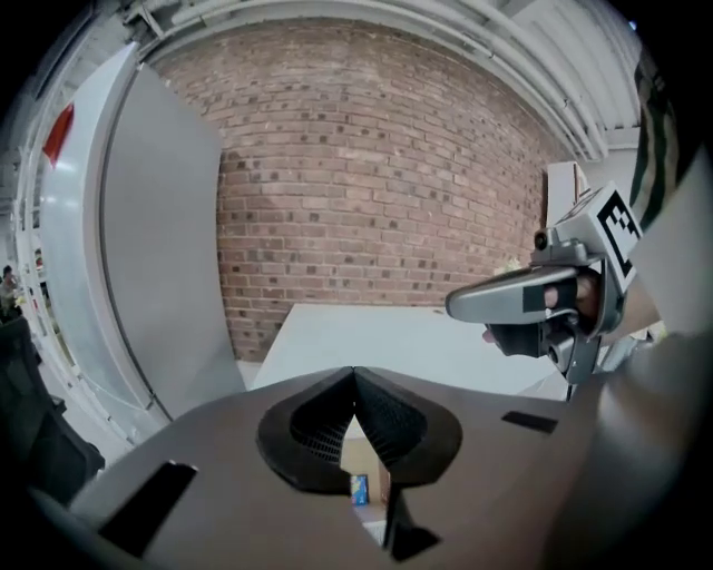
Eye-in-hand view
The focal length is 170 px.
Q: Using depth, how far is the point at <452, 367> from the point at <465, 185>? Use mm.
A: around 909 millimetres
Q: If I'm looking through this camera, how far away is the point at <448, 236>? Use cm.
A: around 81.3 centimetres
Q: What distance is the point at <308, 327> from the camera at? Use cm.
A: around 60.9 centimetres
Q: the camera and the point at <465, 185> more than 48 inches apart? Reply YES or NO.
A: NO
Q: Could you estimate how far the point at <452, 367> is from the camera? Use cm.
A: around 44.3 centimetres
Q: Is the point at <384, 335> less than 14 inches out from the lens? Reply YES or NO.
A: NO
